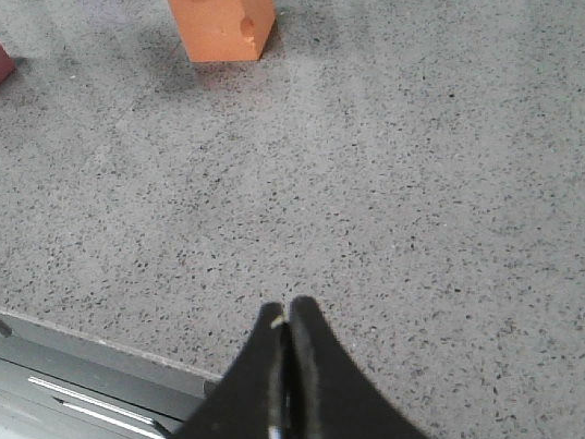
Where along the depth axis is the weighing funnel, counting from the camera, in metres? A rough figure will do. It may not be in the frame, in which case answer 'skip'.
skip

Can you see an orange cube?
yes

